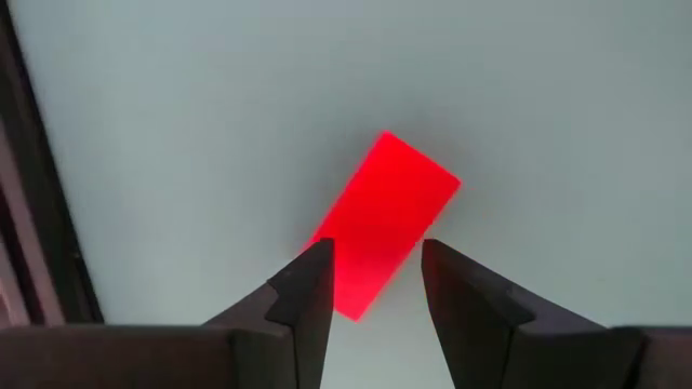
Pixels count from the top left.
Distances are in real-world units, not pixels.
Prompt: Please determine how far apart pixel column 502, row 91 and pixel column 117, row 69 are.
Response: 12.9 centimetres or so.

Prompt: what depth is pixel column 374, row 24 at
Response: Pixel column 374, row 24 sits about 11.0 centimetres away.

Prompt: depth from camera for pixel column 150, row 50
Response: That's 11.6 centimetres.

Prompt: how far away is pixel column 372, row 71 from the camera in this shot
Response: It's about 11.3 centimetres away.

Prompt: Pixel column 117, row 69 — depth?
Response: Roughly 11.8 centimetres from the viewpoint.

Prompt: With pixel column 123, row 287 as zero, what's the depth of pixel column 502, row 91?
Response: That's about -2.3 centimetres.

